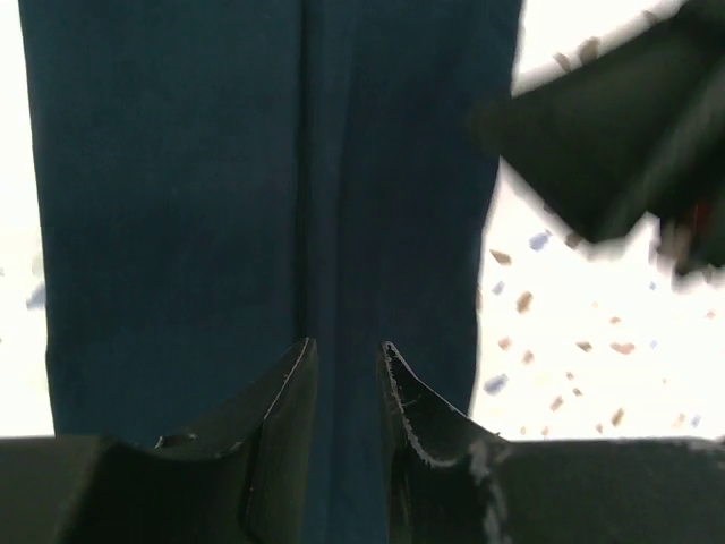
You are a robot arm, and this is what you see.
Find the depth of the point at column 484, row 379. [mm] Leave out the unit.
303
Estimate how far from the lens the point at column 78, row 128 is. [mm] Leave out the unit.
197
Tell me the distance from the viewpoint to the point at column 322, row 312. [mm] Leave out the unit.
251
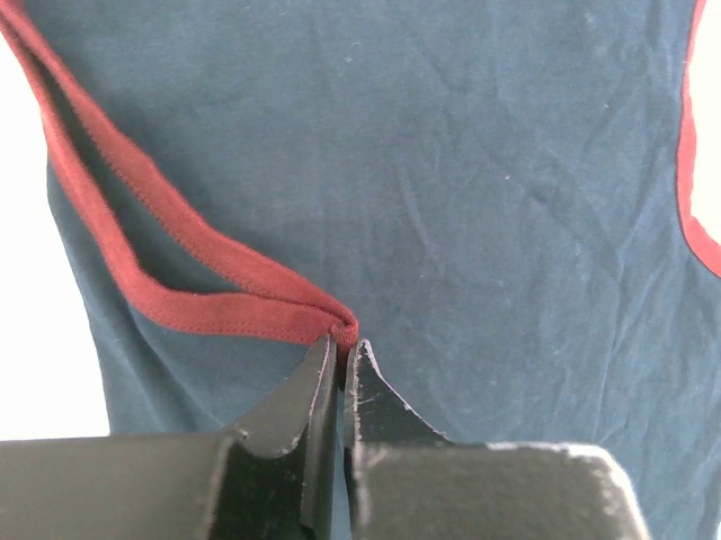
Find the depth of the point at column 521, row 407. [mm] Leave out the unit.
246
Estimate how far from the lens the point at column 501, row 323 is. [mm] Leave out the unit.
230
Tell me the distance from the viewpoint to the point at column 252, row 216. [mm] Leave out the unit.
183
